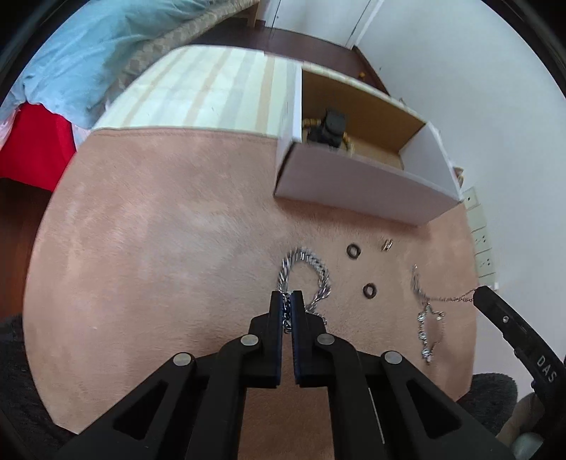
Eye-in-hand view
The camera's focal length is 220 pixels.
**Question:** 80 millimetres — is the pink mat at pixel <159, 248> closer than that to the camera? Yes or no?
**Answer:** No.

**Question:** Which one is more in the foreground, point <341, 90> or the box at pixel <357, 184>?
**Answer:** The box at pixel <357, 184>.

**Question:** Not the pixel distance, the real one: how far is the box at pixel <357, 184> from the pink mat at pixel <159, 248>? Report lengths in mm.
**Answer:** About 162 millimetres.

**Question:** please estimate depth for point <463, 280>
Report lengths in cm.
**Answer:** About 22.4 centimetres.

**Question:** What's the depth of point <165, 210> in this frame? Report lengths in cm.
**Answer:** About 15.7 centimetres.

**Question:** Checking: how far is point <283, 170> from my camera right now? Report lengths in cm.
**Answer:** About 15.2 centimetres.

